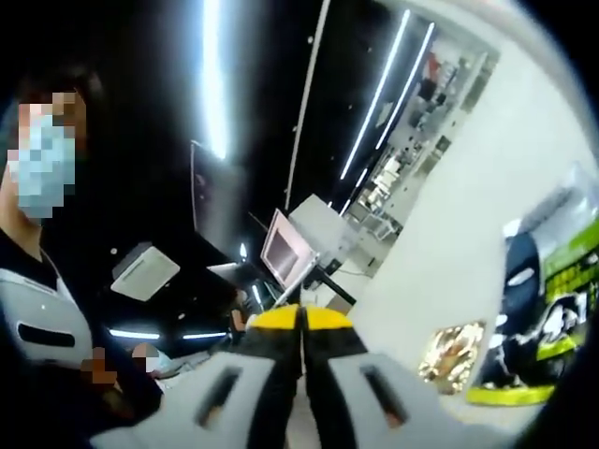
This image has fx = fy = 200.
In three-dimensional space, how far apart are the slanted screen @ (281, 248) and pixel (248, 214)? (in meters) Reply in plain English. Roughly 0.22 m in a straight line.
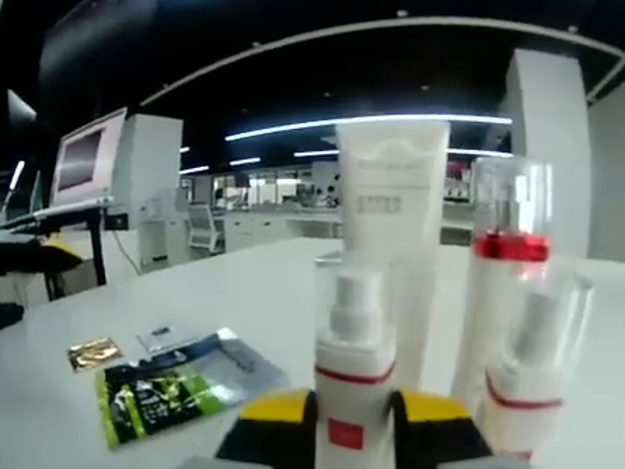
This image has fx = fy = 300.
In three-dimensional space, how far apart are pixel (164, 144) and the tall white tube @ (393, 214)? (in meters) Reply in plain English. Roughly 4.99 m in a straight line.
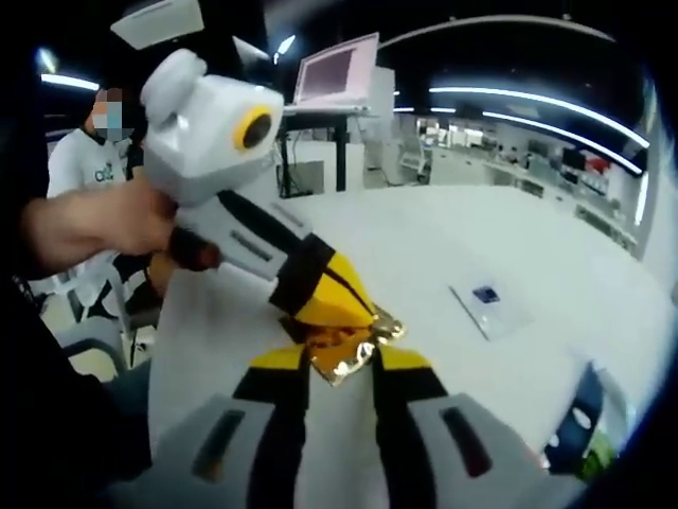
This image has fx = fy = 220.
In three-dimensional space, how far apart are the sachet @ (345, 344) and pixel (517, 178)? (in meters) Reply in plain English. Roughly 2.63 m in a straight line.
